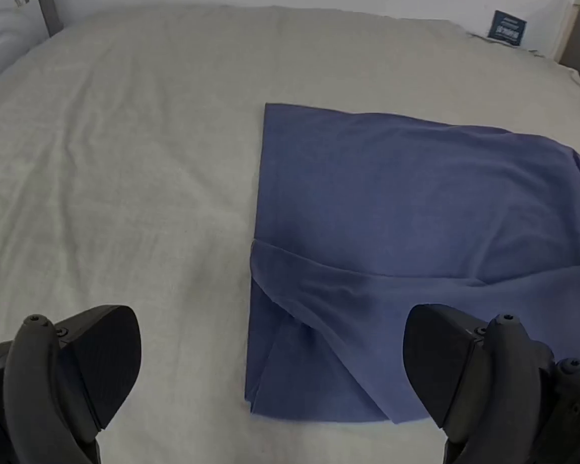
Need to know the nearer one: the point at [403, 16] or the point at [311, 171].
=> The point at [311, 171].
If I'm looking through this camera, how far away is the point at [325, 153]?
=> 12.5 inches.
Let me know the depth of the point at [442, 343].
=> 3.1 inches.
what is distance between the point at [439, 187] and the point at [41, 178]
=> 19.6 inches.
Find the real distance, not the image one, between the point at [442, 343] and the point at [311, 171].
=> 9.8 inches.
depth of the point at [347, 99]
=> 15.0 inches.
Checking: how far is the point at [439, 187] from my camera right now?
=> 12.0 inches.
